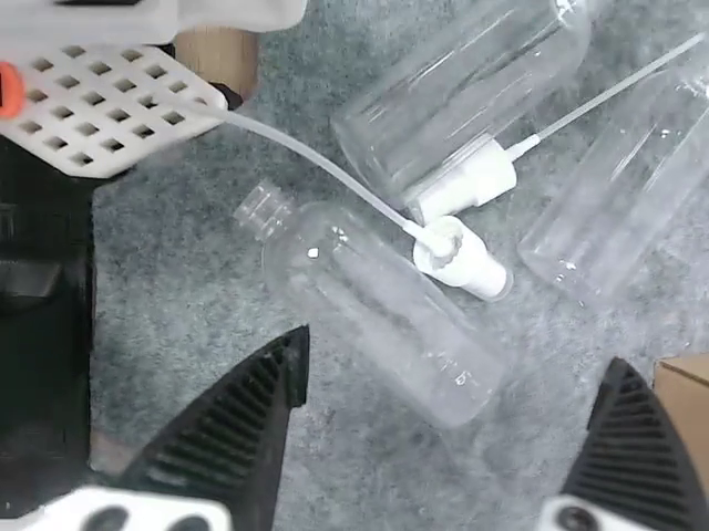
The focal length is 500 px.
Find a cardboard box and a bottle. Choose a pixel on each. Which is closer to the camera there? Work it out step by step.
Cardboard box: pixel (680, 376), depth ≈ 22.9 cm
Bottle: pixel (356, 288), depth ≈ 20.7 cm
Depths: 20.7 < 22.9
Answer: bottle
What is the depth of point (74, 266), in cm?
18.5
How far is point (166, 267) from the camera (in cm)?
19.4
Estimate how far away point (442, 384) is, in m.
0.218
